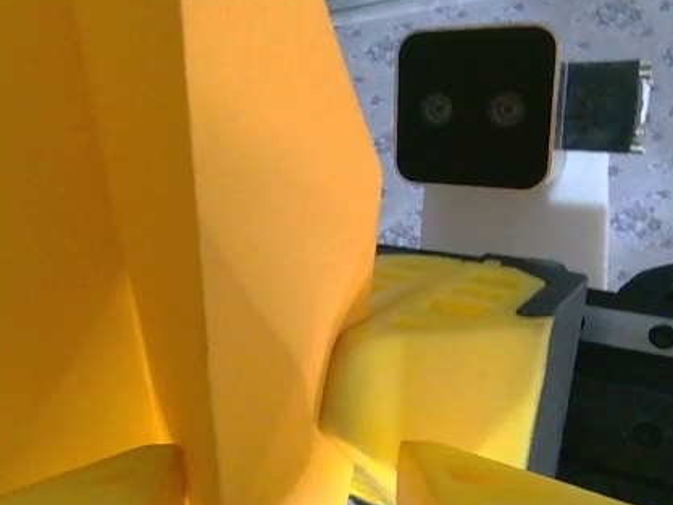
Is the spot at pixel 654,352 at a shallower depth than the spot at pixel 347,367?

no

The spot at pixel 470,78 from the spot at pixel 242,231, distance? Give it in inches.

Somewhere around 4.5 inches.

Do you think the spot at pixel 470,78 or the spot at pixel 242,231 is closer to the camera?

The spot at pixel 242,231 is closer to the camera.

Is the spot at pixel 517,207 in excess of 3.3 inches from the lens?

yes

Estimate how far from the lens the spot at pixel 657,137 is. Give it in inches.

It's about 27.2 inches away.

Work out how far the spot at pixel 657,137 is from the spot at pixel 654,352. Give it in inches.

About 24.0 inches apart.

